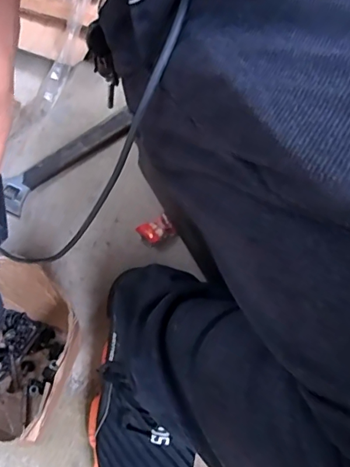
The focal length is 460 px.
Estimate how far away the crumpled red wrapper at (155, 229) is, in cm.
58.6
